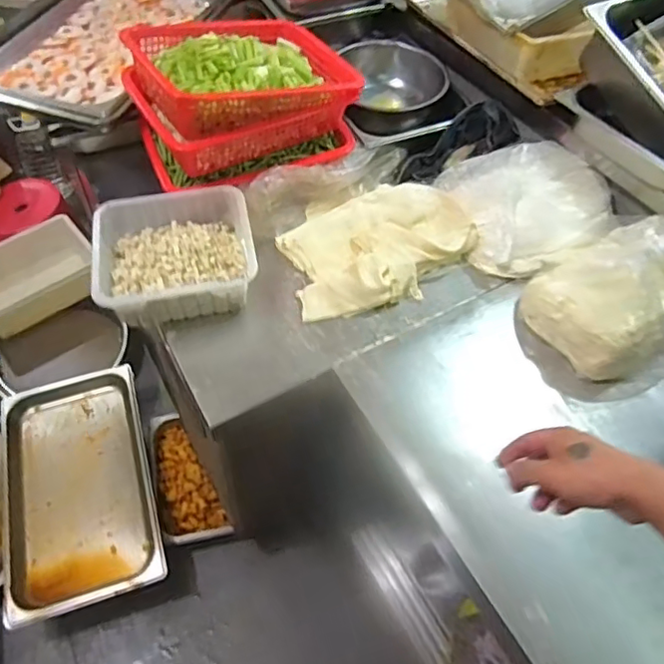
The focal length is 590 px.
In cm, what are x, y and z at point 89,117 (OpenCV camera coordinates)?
(-42.4, -37.5, 96.6)

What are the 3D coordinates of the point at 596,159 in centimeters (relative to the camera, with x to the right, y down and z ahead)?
(45.7, -30.3, 103.8)

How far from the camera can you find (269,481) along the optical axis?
1.52m

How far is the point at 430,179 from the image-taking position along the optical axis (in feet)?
3.71

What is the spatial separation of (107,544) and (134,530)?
0.06 metres

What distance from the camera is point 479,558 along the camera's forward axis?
75.3 cm

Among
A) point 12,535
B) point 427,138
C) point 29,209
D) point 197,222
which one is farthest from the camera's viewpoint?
point 29,209

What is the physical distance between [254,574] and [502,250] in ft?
3.27

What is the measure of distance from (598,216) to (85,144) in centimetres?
95.0

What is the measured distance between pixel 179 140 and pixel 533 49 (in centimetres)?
70.8

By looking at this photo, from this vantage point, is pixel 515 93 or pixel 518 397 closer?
pixel 518 397

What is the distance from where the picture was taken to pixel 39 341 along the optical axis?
173.3 centimetres

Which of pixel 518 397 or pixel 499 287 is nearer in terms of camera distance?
pixel 518 397

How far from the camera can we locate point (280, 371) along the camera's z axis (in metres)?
0.88

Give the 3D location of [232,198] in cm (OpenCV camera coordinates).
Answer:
(-15.8, -21.2, 90.8)

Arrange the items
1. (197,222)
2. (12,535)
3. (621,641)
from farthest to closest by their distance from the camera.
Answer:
(12,535) → (197,222) → (621,641)

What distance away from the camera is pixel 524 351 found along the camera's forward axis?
3.031ft

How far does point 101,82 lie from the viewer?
1057 millimetres

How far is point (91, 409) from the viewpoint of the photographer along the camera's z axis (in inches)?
60.07

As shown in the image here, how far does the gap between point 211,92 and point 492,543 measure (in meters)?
0.72

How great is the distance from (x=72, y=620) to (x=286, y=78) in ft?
4.29

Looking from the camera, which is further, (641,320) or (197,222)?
(197,222)

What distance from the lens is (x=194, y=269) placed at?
860mm
